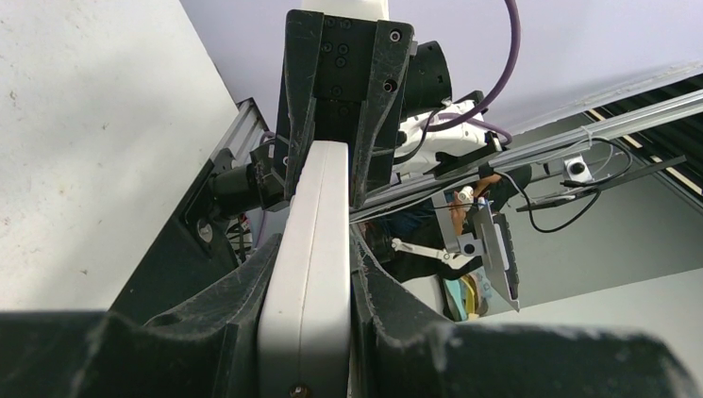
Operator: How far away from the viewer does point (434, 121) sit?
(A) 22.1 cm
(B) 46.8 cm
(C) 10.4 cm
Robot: B
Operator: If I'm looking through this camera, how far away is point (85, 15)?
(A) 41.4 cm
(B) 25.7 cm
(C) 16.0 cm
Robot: A
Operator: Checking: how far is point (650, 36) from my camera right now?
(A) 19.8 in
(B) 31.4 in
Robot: B
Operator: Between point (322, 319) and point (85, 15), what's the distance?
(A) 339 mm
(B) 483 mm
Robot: B
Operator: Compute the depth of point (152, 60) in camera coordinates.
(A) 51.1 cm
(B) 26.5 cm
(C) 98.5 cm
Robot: A
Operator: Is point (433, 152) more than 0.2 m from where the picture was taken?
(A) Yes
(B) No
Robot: A
